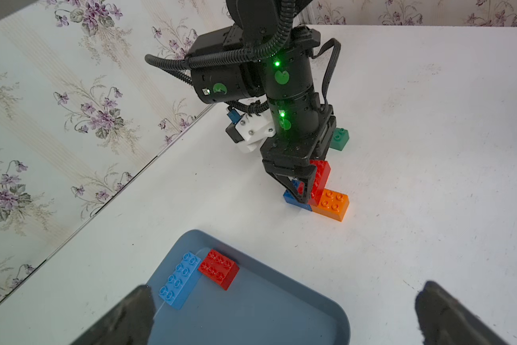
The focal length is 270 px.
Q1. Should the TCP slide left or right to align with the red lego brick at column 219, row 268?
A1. Left.

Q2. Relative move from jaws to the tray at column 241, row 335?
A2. Left by 57mm, down by 252mm, forward by 129mm.

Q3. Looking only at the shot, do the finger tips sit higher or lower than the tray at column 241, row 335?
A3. Higher.

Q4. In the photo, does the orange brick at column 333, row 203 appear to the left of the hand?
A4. No.

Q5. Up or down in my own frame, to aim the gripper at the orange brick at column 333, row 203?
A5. Down.

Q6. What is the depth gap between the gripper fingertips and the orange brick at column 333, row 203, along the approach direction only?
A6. 243mm.

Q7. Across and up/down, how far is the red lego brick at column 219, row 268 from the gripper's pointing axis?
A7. Left by 95mm, down by 223mm.

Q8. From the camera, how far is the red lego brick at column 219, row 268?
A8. 372mm.

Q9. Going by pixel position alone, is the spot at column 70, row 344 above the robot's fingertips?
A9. No.

